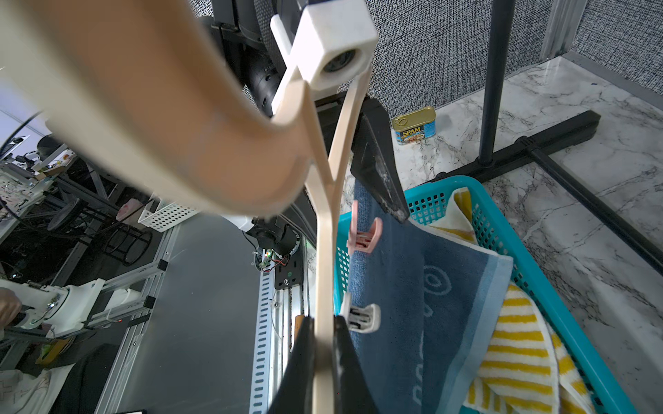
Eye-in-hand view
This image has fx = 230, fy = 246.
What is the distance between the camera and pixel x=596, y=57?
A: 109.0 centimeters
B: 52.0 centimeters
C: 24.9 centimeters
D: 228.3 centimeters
B
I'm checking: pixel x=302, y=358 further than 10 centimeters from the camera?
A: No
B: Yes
A
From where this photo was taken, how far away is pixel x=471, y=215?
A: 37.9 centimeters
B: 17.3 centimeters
A
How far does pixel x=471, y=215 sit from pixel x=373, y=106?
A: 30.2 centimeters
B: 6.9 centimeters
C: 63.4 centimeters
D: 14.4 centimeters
A
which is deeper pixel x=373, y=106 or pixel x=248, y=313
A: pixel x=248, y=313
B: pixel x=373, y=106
A
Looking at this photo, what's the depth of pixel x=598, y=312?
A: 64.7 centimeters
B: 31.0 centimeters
B
